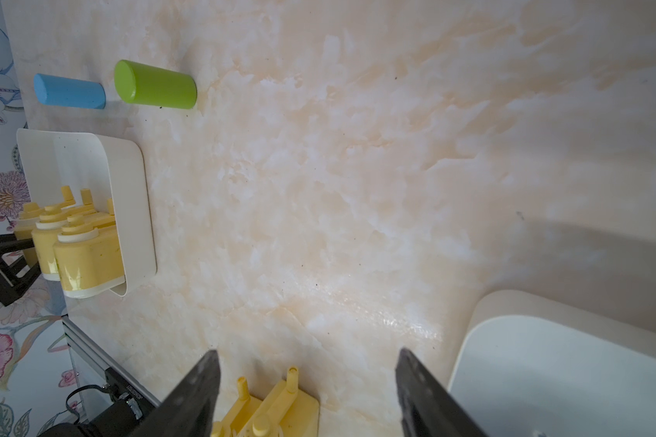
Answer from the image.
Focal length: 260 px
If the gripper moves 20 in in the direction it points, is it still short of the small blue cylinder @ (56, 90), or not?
No.
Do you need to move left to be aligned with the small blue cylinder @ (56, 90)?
Yes.
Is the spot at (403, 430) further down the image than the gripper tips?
Yes.
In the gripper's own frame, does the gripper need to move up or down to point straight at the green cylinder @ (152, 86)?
Up.
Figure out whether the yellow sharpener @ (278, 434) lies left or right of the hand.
Left.
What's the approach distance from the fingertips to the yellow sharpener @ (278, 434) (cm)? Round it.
5 cm.
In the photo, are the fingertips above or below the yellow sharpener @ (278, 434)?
Above.
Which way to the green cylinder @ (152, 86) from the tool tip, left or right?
Left.
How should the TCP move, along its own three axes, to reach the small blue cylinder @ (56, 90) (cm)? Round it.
28 cm to the left, then 8 cm up, then 25 cm forward.
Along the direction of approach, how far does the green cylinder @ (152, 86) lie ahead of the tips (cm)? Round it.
17 cm.
